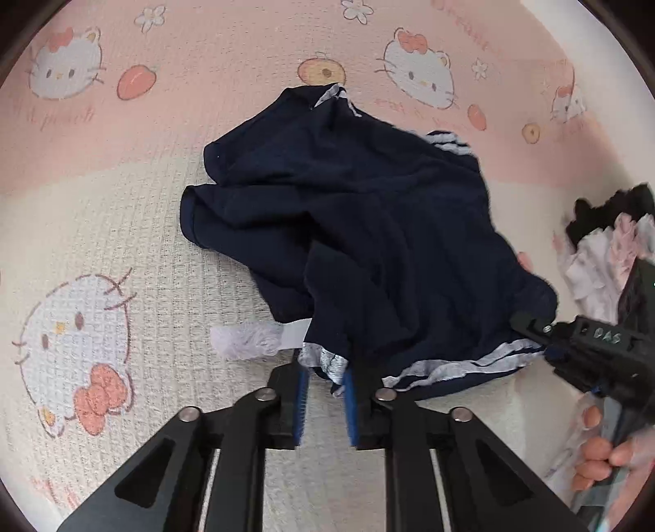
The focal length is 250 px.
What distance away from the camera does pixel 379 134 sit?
0.215 meters

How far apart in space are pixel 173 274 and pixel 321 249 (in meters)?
0.094

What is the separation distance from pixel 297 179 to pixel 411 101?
30.8cm

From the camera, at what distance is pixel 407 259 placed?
15.7 centimetres

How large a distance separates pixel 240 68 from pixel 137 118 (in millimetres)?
149

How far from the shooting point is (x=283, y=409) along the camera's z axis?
0.072 m

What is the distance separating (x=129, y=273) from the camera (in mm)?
129

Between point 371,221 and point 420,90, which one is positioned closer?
point 371,221

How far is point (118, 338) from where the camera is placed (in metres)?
0.111

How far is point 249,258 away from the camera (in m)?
0.139

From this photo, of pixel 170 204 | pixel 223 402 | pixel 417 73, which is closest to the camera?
pixel 223 402

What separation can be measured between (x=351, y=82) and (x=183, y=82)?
236 millimetres

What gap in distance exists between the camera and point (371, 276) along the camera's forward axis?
0.475 feet

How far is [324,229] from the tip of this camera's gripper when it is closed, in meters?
0.064

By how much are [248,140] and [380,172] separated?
0.119 m

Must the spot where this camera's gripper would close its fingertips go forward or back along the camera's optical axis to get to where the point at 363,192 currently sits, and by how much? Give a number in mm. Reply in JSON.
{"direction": "forward", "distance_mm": 47}

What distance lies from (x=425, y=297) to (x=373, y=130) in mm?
169

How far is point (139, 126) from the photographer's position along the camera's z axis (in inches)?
7.49

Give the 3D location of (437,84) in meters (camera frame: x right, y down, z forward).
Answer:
(0.204, -0.352, 0.324)

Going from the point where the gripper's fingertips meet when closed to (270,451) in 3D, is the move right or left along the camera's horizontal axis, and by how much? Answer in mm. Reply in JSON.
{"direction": "left", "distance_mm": 28}

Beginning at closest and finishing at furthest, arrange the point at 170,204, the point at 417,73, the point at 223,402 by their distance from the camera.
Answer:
1. the point at 223,402
2. the point at 170,204
3. the point at 417,73

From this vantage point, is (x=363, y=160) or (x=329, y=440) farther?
(x=363, y=160)

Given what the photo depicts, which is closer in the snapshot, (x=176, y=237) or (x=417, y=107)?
(x=176, y=237)

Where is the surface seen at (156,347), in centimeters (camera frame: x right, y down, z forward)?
(-9.6, 4.0, 11.6)

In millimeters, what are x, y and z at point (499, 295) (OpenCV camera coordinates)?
(135, 14, 161)

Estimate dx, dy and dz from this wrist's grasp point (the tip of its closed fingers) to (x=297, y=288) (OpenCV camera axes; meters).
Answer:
(-0.014, -0.028, 0.006)

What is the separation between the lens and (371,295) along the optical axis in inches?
5.35
